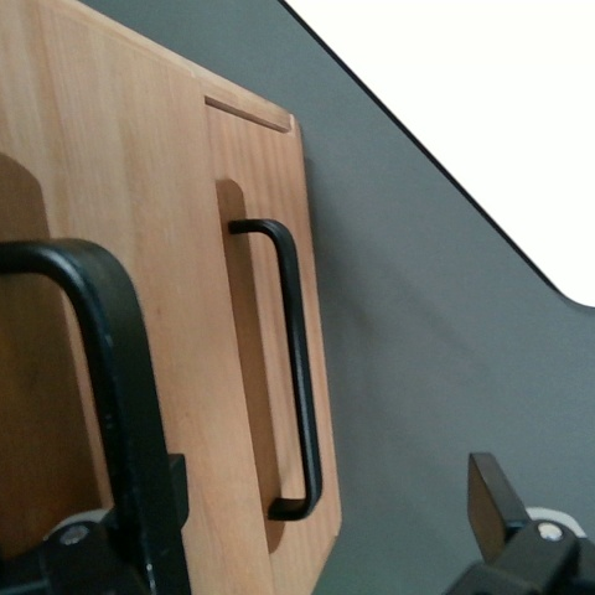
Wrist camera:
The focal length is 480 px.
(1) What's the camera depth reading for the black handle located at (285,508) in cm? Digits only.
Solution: 27.0
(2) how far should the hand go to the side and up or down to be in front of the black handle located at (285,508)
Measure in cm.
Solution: left 2.9, down 8.0
